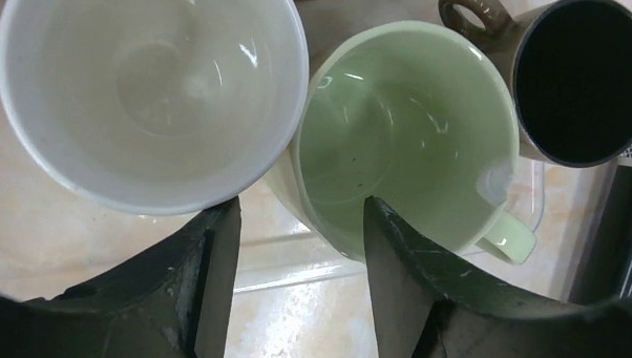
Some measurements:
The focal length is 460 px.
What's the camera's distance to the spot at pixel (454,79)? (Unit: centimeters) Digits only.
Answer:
16.9
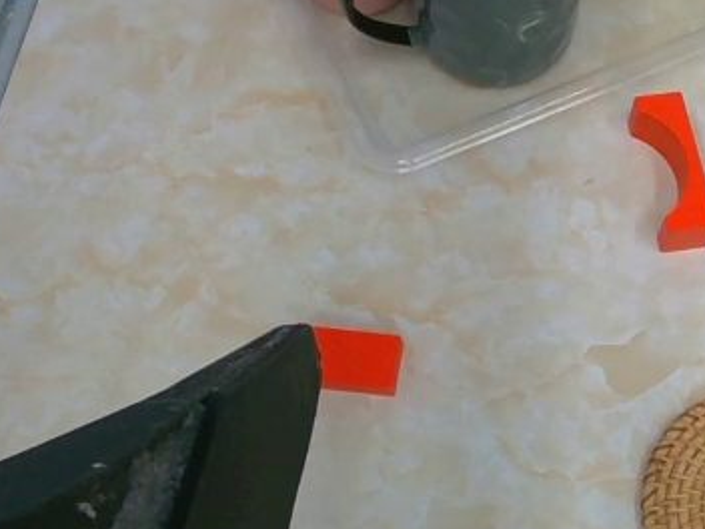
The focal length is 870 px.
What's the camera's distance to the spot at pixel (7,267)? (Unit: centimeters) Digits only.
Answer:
45.2
